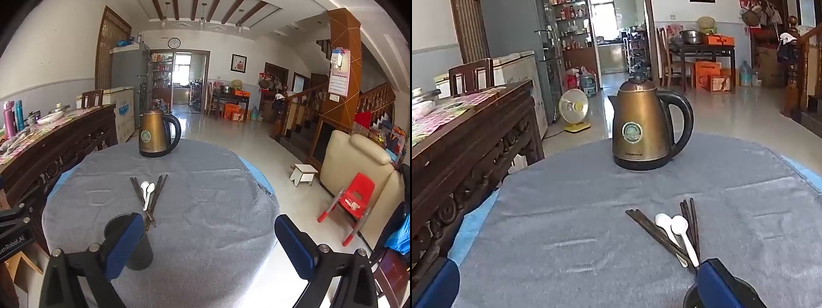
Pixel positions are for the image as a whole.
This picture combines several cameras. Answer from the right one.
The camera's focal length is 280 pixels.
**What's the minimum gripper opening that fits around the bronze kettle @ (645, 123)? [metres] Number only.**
0.225

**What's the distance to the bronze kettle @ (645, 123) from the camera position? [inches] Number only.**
25.6

